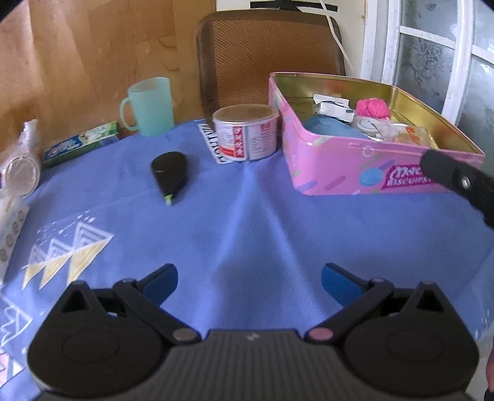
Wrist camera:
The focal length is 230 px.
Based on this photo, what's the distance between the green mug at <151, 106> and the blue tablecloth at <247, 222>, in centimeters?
30.0 centimeters
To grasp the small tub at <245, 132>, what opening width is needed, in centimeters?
7.7 centimeters
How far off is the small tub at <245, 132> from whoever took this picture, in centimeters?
25.8 centimeters
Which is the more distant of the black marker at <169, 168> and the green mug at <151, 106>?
the green mug
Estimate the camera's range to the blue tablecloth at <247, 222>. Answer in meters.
0.202 meters
